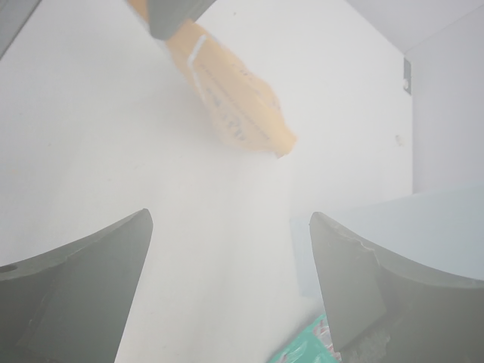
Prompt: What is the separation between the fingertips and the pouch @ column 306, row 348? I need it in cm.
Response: 31 cm

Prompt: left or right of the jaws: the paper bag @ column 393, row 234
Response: Right

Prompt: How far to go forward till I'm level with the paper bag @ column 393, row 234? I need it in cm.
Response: 7 cm

